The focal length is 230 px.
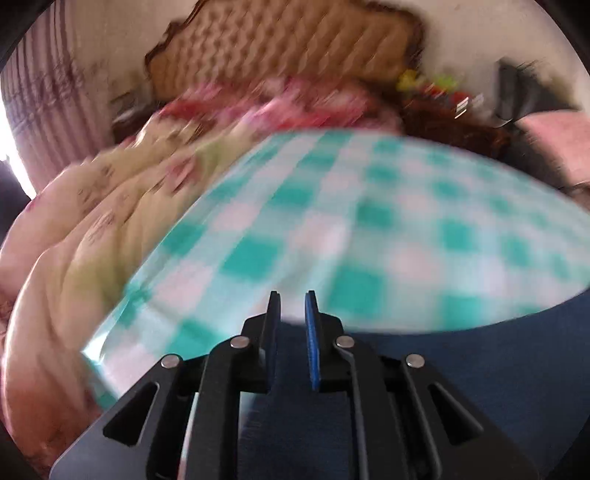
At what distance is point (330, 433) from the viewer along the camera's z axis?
0.355ft

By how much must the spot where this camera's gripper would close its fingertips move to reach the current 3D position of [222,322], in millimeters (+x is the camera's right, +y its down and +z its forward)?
(-64, 36, 55)

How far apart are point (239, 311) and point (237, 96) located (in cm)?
112.0

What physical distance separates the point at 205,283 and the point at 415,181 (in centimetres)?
32.4

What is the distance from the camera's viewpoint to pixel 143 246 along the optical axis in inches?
12.88

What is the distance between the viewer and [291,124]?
0.61m

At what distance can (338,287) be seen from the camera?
0.20 meters

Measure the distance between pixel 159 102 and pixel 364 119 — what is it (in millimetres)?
1849

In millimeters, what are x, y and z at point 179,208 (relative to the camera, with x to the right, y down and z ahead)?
(-206, -60, 366)

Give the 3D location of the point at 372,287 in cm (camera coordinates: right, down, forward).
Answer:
(7.1, 4.2, 19.9)

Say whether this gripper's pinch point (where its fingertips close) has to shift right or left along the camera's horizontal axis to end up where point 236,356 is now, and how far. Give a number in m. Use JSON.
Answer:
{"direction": "left", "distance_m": 0.020}

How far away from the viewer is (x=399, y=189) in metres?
0.30

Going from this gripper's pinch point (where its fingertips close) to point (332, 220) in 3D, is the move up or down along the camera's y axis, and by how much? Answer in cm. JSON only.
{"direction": "up", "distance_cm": 5.9}

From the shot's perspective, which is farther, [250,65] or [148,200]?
[250,65]

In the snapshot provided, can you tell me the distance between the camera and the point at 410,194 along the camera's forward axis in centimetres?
28.9

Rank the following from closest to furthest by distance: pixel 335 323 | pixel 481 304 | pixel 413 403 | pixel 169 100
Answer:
pixel 413 403 → pixel 335 323 → pixel 481 304 → pixel 169 100

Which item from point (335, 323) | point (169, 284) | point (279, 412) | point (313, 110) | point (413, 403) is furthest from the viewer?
point (313, 110)

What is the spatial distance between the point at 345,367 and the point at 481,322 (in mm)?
187

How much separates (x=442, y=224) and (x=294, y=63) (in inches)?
53.62

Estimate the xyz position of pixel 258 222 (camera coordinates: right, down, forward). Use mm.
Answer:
(-44, -24, 271)

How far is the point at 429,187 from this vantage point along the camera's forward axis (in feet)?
0.98

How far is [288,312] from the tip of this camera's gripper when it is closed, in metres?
0.06

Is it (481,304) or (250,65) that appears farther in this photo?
(250,65)

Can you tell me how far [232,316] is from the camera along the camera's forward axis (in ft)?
0.62

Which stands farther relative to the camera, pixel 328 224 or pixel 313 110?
pixel 313 110

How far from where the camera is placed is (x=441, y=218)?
25.3cm

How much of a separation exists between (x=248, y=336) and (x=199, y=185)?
1.255 feet
